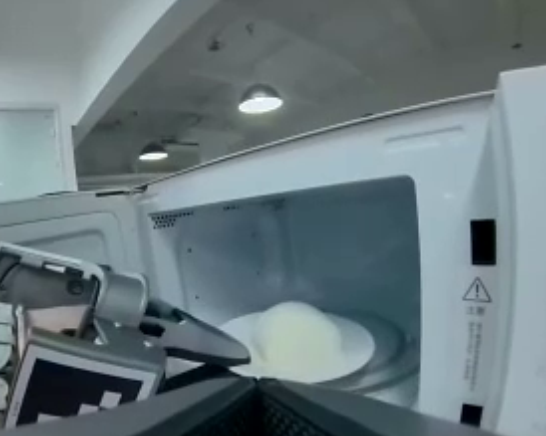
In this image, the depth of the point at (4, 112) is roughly 2.268 meters.
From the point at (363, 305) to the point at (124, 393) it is 0.409 meters.
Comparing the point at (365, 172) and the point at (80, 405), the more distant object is the point at (365, 172).
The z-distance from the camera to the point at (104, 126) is 4.241 meters.
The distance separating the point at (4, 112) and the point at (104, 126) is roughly 2.010 meters.
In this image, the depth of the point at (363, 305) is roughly 0.449 meters.
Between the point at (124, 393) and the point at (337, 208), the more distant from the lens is the point at (337, 208).
